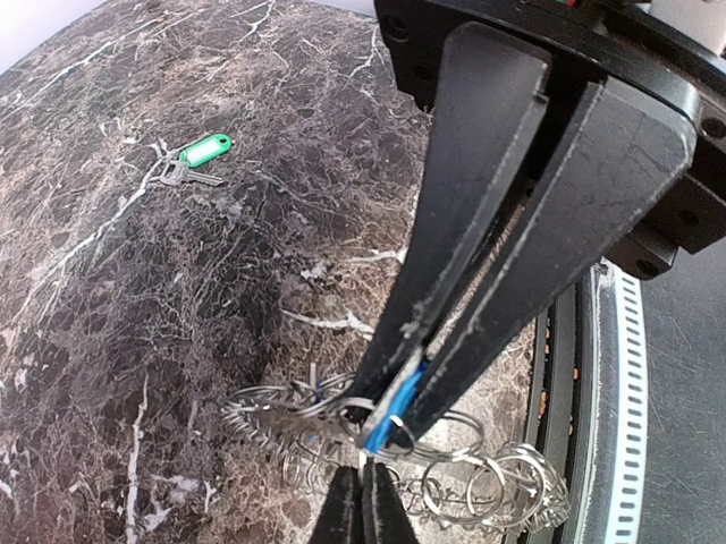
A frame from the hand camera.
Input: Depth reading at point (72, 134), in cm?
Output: 29.5 cm.
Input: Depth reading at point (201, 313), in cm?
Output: 23.6 cm.
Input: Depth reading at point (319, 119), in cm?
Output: 34.8 cm.
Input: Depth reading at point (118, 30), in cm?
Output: 40.4 cm.
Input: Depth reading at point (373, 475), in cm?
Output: 8.3 cm.
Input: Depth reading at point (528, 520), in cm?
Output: 20.0 cm.
